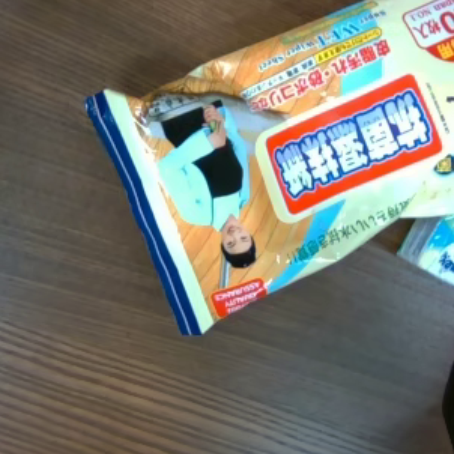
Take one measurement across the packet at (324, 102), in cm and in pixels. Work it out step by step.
Actual span ~ 11.1 cm
Edges: (296, 29), (375, 233)
Span in the image = sqrt((375 - 296)**2 + (233 - 29)**2) = 219 px
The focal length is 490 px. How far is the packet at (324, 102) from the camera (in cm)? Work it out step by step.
Distance from the camera = focal length * actual span / span in the image = 490 * 11.1 / 219 = 24.8 cm
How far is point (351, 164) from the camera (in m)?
0.25
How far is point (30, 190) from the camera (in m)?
0.26
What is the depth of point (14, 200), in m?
0.26
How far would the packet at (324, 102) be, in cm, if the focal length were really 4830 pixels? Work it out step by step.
Distance from the camera = focal length * actual span / span in the image = 4830 * 11.1 / 219 = 244.8 cm
